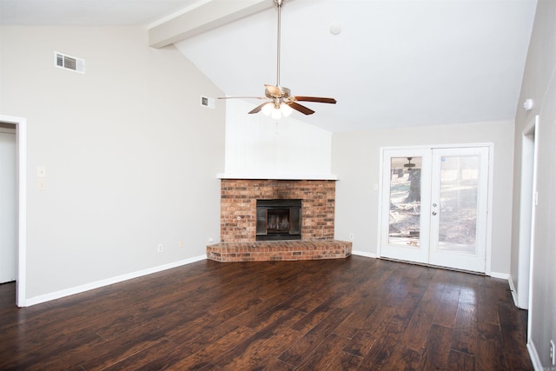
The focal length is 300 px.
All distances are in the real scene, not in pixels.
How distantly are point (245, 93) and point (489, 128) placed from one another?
387 cm

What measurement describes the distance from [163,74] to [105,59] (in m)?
0.83

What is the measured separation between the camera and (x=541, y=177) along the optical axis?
232 centimetres

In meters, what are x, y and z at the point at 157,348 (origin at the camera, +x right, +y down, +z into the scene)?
(-0.97, 1.32, 2.42)

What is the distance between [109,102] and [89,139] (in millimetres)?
543

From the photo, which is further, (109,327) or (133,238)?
(133,238)

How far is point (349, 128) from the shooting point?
5645 mm

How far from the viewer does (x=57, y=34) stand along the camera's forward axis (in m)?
3.28

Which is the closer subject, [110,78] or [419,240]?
[110,78]

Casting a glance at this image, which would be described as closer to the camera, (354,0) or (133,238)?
(354,0)

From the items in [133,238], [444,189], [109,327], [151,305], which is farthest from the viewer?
[444,189]

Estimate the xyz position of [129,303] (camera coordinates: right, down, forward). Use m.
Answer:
(-1.63, 1.30, 3.29)

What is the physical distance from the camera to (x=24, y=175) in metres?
3.10

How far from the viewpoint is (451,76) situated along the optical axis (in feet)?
12.2

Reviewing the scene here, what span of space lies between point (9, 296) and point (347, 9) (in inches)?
191

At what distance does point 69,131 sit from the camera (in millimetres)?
3436

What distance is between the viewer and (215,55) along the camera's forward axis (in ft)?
14.8

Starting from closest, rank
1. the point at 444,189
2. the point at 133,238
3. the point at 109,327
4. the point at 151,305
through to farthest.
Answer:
the point at 109,327 → the point at 151,305 → the point at 133,238 → the point at 444,189

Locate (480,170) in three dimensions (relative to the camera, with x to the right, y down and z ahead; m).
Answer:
(3.12, -0.23, 4.60)

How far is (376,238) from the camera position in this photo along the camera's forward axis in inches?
216

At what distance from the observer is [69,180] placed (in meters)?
3.44

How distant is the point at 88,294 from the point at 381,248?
179 inches

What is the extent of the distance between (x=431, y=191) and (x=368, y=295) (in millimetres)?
2338
